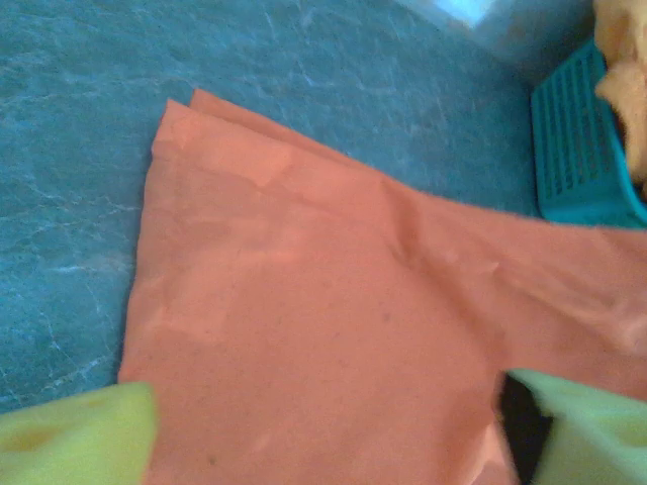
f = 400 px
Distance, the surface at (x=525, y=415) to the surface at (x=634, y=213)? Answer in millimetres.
421 millimetres
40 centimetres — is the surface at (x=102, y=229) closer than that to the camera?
yes
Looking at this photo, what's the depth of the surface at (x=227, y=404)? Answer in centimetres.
21.6 centimetres
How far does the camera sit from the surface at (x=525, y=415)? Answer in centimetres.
7.7 centimetres
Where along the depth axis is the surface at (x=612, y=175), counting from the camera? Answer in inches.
15.8 inches
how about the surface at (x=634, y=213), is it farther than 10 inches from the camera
yes
